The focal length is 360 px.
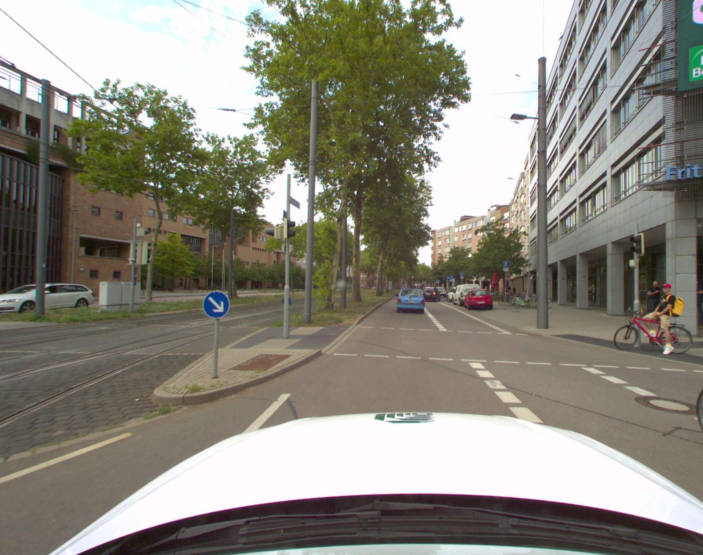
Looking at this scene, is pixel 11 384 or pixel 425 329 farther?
pixel 425 329

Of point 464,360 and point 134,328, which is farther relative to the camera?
point 134,328

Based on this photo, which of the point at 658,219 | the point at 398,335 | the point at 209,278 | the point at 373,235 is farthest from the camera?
the point at 209,278

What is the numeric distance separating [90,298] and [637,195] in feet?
92.2

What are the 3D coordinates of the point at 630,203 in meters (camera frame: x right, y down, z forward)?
(12.34, -3.21, 14.14)

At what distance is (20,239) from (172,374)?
37323mm

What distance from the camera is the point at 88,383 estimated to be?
21.0 feet

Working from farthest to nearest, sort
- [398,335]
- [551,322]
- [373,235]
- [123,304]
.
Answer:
[373,235], [123,304], [551,322], [398,335]

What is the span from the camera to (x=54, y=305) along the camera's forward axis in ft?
65.6

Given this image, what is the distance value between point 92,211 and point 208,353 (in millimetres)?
42660

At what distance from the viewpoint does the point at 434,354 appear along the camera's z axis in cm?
802

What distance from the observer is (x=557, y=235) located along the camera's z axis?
29139mm

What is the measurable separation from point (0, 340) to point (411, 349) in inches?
453

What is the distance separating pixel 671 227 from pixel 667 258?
106 cm

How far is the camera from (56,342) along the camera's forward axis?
1087cm

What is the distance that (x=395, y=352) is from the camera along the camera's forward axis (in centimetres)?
825

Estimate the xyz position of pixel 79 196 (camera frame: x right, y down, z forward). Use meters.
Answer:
(-26.94, -8.04, 40.15)

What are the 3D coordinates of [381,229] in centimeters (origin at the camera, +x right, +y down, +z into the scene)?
(382, -562, 4184)

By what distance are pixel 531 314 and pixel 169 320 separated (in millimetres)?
18283

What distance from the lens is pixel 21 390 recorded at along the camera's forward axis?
6013mm

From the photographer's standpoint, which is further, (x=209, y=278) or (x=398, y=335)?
(x=209, y=278)

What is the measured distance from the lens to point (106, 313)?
18166 mm

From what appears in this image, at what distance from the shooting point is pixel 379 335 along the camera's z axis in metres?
10.8
